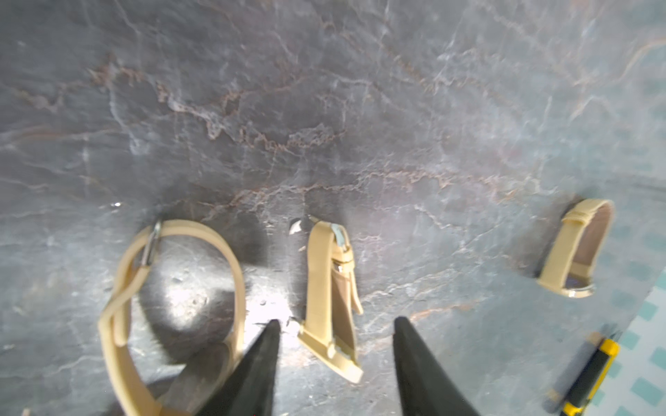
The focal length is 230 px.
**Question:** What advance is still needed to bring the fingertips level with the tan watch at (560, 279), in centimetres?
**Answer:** About 8.5 cm, forward only.

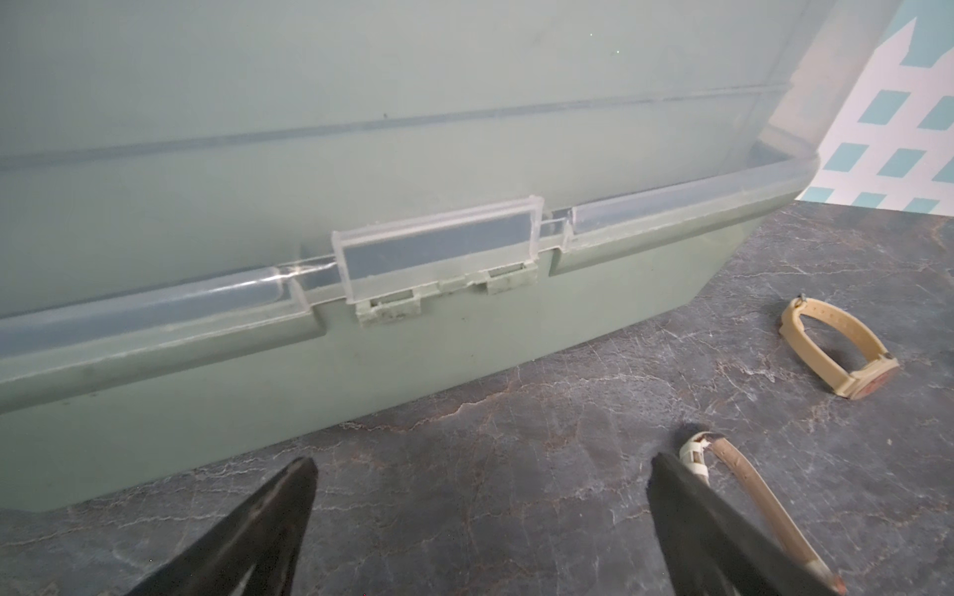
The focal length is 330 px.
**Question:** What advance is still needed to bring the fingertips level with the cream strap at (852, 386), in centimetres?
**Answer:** About 9.6 cm, forward only.

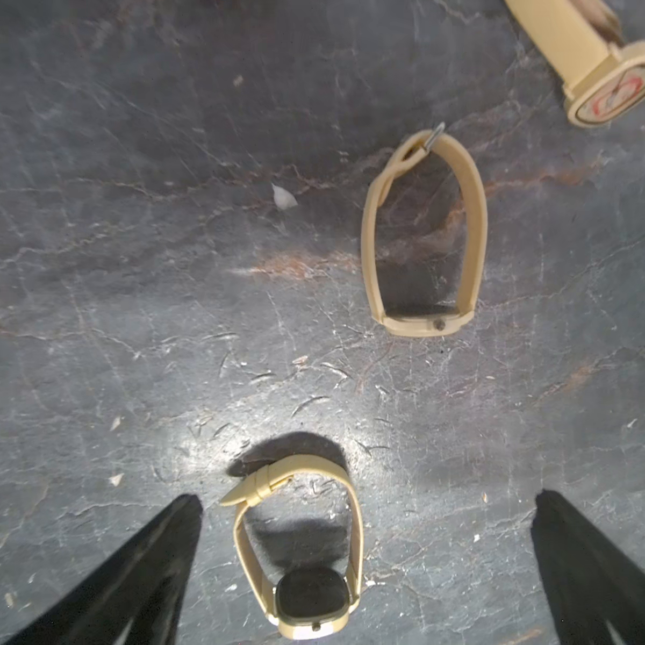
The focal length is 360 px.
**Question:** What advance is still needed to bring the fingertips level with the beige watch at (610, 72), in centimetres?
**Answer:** About 7.0 cm, forward only.

